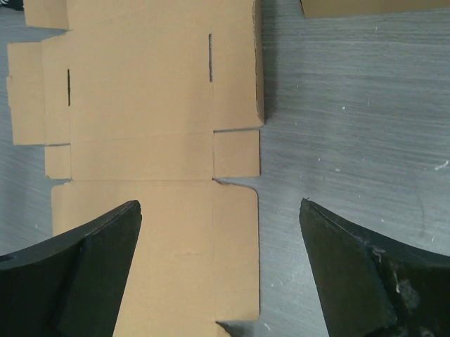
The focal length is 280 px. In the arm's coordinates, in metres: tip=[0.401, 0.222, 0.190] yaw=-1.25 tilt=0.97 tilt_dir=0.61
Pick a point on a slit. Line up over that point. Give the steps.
Slit: at (209, 38)
Going straight down, the gripper lands at: (281, 192)
Offset right in the picture ≈ -0.084 m
Offset up in the picture ≈ 0.192 m
Picture right, in the arm's axes = (cos(yaw), sin(yaw)) = (cos(-1.25), sin(-1.25)) = (0.315, -0.949)
Picture up, in the arm's axes = (-sin(yaw), cos(yaw)) = (0.949, 0.315)
Move = offset right × picture right + offset up × picture up = -0.084 × (0.315, -0.949) + 0.192 × (0.949, 0.315) = (0.156, 0.140) m
New position = tip + move = (0.401, 0.222) + (0.156, 0.140) = (0.557, 0.362) m
Length of the move = √(0.156² + 0.140²) = 0.210 m
Lined up to begin with (within 0.02 m)? 0.210 ≥ 0.02, so no
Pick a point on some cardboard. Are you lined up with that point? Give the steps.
Cardboard: at (143, 95)
Going straight down, the gripper lands at: (281, 192)
Offset right in the picture ≈ -0.190 m
Offset up in the picture ≈ 0.136 m
Picture right, in the arm's axes = (cos(yaw), sin(yaw)) = (cos(-1.25), sin(-1.25)) = (0.315, -0.949)
Picture up, in the arm's axes = (-sin(yaw), cos(yaw)) = (0.949, 0.315)
Move = offset right × picture right + offset up × picture up = -0.190 × (0.315, -0.949) + 0.136 × (0.949, 0.315) = (0.069, 0.223) m
New position = tip + move = (0.401, 0.222) + (0.069, 0.223) = (0.470, 0.445) m
Length of the move = √(0.069² + 0.223²) = 0.233 m
Lined up (within 0.02 m)? 0.233 ≥ 0.02, so no
